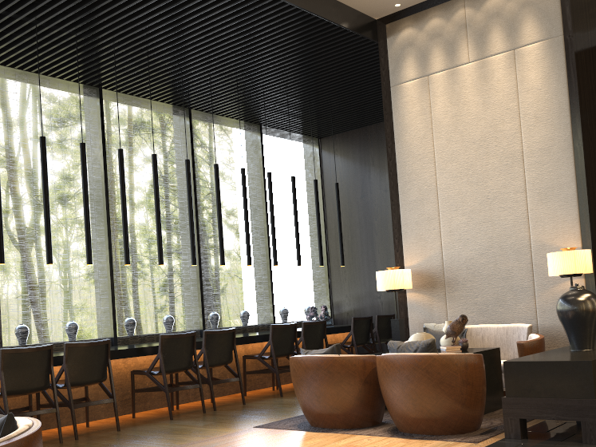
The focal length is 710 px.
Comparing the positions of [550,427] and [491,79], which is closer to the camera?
[550,427]

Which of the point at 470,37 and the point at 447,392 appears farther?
the point at 470,37

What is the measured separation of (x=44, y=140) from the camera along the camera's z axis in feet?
23.0

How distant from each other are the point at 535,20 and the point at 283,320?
6136 millimetres

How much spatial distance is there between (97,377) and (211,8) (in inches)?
144

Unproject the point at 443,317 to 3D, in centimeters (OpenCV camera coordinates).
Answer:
(155, 100, 750)

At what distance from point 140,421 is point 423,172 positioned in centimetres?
394

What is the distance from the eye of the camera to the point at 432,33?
7.78 meters

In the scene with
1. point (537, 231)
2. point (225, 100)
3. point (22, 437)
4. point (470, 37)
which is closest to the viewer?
point (22, 437)

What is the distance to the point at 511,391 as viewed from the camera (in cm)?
465

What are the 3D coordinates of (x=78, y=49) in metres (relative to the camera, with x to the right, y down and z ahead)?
(-2.40, -1.90, 7.88)

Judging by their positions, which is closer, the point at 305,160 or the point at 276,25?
the point at 276,25

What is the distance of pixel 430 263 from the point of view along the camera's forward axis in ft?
25.1

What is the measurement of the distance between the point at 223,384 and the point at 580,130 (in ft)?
15.7

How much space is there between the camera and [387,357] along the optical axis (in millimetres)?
5016

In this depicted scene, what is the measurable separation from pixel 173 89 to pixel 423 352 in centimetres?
576

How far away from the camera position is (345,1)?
770 centimetres

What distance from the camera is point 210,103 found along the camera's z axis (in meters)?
10.1

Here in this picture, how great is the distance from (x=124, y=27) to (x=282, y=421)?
167 inches

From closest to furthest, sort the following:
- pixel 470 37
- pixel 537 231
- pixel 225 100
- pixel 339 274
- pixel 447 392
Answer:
pixel 447 392 < pixel 537 231 < pixel 470 37 < pixel 225 100 < pixel 339 274

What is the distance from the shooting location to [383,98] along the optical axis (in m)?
8.11

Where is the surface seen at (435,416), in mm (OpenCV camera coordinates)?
(962, 1349, 4867)

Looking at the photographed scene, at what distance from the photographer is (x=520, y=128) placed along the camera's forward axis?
23.3 feet
